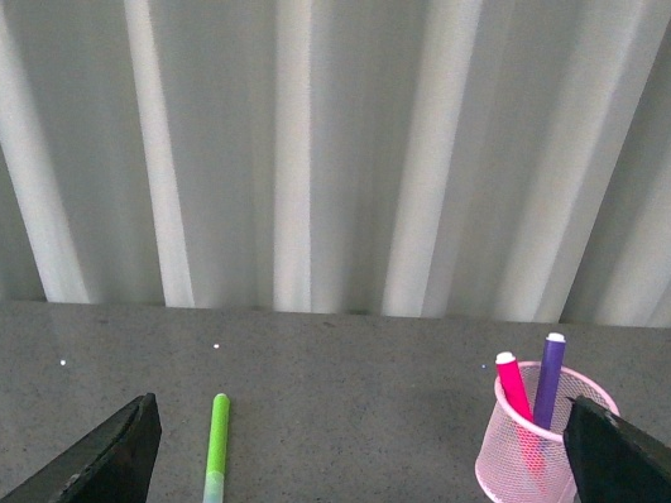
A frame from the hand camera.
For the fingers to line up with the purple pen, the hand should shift 183 mm right.
